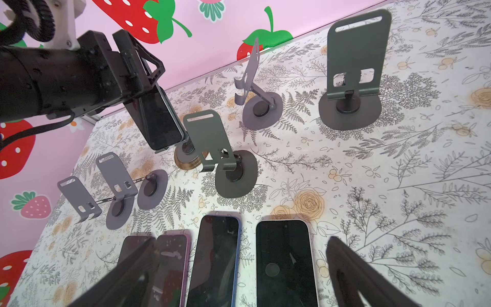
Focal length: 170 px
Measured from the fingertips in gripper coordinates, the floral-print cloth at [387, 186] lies 7.0 inches right, 1.7 inches down and 4.1 inches forward.
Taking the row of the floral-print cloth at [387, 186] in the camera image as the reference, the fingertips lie below it.
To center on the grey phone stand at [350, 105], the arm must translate right.
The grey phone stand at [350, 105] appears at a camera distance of 10.4 inches.
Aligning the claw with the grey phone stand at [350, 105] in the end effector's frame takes 6.6 inches right and 1.0 inches up.
